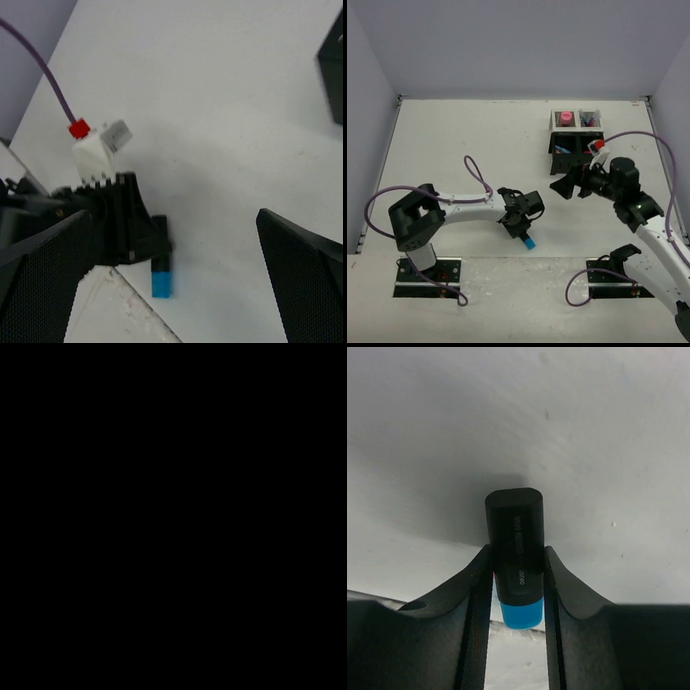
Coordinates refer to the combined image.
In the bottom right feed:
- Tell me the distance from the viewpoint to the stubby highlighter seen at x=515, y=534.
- 12.5 cm
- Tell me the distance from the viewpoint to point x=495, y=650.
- 22.7 cm
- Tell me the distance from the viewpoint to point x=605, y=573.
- 18.1 cm
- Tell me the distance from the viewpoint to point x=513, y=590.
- 14.4 cm
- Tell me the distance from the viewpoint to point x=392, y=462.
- 11.3 cm
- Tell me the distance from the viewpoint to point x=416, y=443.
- 10.9 cm
